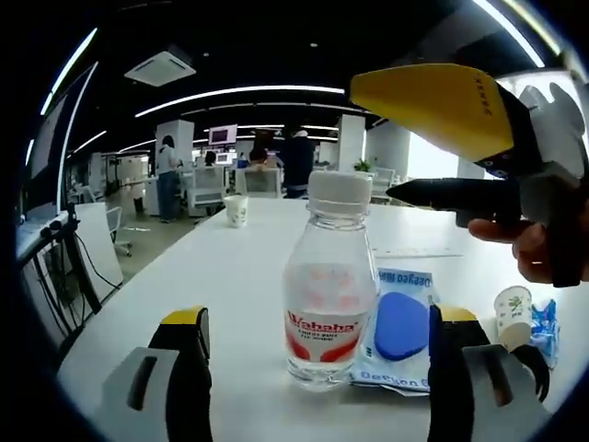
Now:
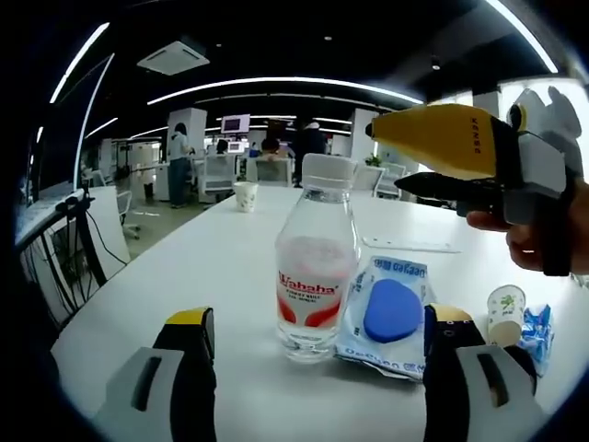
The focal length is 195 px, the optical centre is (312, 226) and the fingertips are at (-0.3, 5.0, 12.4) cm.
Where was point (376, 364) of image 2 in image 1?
[395, 385]
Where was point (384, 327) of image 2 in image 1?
[396, 344]
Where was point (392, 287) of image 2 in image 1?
[399, 300]
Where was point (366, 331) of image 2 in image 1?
[378, 350]
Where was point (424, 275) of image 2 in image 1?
[429, 284]
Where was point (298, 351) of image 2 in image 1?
[311, 380]
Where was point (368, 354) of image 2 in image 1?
[384, 375]
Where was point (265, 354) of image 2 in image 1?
[275, 386]
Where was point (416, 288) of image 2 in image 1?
[423, 299]
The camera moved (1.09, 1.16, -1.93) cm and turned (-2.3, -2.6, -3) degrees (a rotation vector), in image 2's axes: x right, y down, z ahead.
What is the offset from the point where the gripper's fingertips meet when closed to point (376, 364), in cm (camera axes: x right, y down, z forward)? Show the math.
Match in image 1: (395, 385)
Lens distortion: too large to triangulate
Depth ≈ 13.5 cm
Right of the camera ≈ 5.7 cm
Down from the camera ≈ 12.3 cm
From the fingertips = (right, down, depth) - fingertips = (5.7, 12.3, 13.5) - (-0.3, 5.0, 12.4) = (6.0, 7.3, 1.1) cm
Between the fingers? no
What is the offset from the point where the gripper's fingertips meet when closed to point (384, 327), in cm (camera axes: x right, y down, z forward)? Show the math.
Match in image 1: (396, 344)
Lens distortion: too large to triangulate
Depth ≈ 18.7 cm
Right of the camera ≈ 8.0 cm
Down from the camera ≈ 11.3 cm
From the fingertips = (right, down, depth) - fingertips = (8.0, 11.3, 18.7) - (-0.3, 5.0, 12.4) = (8.3, 6.3, 6.3) cm
Between the fingers? no
